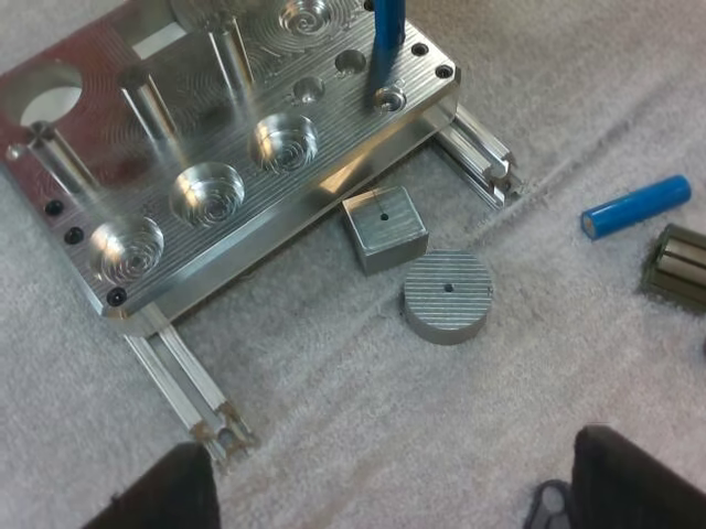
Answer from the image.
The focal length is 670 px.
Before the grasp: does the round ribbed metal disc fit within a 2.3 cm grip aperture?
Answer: no
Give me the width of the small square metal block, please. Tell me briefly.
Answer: Approximately 4.0 cm.
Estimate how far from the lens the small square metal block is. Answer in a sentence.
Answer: It's 38.8 cm away.
